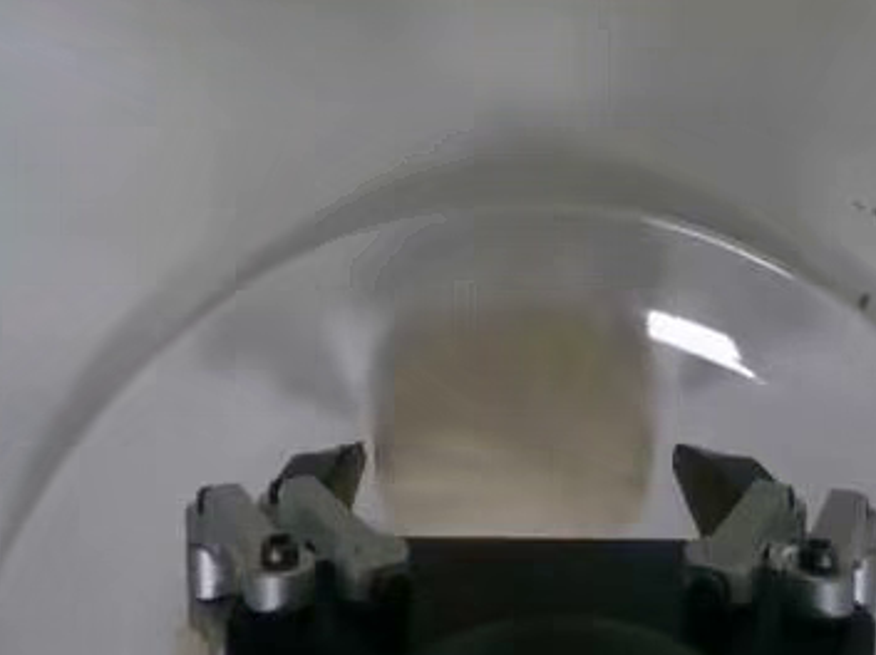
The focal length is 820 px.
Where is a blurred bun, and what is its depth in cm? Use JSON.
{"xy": [512, 408], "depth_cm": 24.5}
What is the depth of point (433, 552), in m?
0.16
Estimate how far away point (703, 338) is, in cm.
24.8
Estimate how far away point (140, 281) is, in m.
0.25
